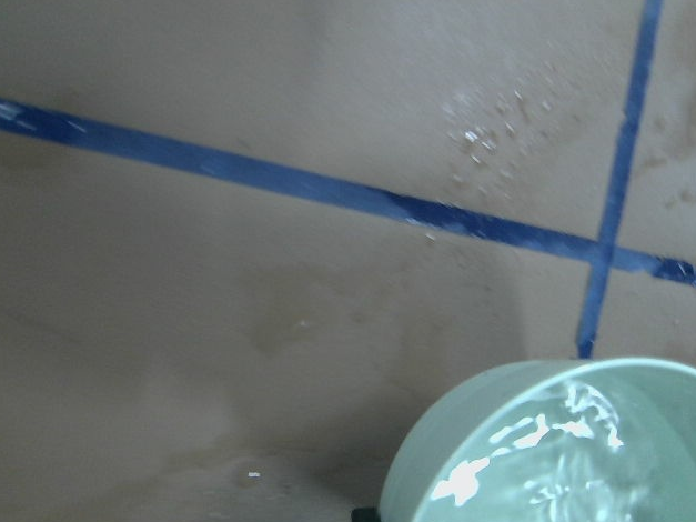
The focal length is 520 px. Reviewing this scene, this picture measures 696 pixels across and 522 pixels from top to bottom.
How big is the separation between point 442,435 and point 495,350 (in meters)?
0.070

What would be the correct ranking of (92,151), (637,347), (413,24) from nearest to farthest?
(92,151)
(413,24)
(637,347)

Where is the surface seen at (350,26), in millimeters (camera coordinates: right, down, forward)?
(1, -84, 186)

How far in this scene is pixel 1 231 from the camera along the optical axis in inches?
6.28

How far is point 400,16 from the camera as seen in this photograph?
0.191 metres

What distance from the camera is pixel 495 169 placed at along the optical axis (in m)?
0.205

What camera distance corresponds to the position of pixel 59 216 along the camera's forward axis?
164 mm

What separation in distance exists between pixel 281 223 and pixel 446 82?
83 millimetres

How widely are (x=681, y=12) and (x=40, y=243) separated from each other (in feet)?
0.893

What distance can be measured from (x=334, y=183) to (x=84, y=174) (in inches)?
3.25

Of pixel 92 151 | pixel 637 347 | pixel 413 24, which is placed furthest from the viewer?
pixel 637 347

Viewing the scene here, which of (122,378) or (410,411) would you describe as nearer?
(122,378)

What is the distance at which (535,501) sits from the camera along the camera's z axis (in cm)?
18.3

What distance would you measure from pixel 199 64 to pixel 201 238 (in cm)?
5.8

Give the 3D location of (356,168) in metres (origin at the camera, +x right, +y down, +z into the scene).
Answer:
(0.003, -0.034, 0.190)

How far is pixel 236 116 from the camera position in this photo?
0.581 ft

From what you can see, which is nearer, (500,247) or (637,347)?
(500,247)

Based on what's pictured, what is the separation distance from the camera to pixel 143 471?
175 millimetres

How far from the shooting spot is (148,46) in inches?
6.63

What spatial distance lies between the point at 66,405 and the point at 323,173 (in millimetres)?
116

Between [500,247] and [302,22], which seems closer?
[302,22]

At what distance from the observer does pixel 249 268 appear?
7.13 inches

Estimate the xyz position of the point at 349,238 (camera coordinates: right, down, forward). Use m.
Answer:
(0.000, -0.008, 0.191)
